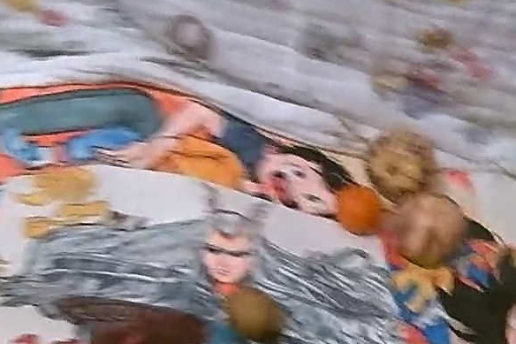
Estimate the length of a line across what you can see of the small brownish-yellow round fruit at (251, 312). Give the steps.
Real span ≈ 3.4 cm
Endpoints: (231, 292), (275, 336)
Span in pixels = √((275 − 231)² + (336 − 292)²) = 62 px
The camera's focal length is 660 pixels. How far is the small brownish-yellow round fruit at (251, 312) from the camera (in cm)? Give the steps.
Distance = focal length × real span ÷ span in pixels = 660 × 3.4 ÷ 62 = 36.2 cm
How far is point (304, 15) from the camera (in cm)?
45.0
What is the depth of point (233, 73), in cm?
48.2
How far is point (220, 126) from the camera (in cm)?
47.8
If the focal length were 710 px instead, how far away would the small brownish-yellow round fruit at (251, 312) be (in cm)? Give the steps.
Distance = focal length × real span ÷ span in pixels = 710 × 3.4 ÷ 62 = 38.9 cm
